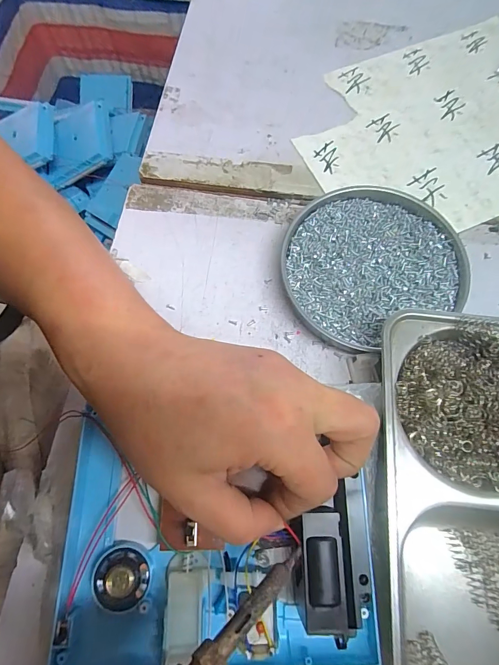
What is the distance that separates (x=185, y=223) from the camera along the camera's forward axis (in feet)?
1.02

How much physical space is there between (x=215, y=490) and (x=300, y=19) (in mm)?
480

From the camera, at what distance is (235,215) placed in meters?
0.32

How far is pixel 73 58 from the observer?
102.8cm

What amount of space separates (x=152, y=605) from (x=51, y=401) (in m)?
0.19

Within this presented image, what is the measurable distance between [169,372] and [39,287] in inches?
3.25

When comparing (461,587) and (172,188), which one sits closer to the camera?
(461,587)

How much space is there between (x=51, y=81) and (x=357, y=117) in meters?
1.16

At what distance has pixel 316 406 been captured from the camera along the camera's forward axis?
6.38 inches

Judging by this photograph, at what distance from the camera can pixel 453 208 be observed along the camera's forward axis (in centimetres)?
30.2

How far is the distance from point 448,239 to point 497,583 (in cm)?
23.3

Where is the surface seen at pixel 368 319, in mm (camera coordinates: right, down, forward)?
(89, -10, 269)

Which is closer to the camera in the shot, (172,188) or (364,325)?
(364,325)

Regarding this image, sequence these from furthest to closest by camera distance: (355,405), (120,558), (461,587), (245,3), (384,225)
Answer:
(245,3) > (384,225) > (461,587) > (120,558) > (355,405)

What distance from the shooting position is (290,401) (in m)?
0.15

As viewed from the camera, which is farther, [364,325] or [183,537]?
[364,325]

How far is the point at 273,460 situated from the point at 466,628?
0.18 metres

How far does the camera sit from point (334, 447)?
0.18m

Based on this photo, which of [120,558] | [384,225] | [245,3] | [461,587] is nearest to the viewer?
[120,558]

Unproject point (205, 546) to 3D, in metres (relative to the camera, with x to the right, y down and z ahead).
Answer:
(-0.024, 0.116, 0.195)

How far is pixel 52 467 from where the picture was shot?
0.23 metres

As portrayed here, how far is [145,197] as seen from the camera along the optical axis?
0.32 meters

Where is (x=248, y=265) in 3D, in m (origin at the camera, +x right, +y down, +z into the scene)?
(-0.001, -0.056, 0.298)
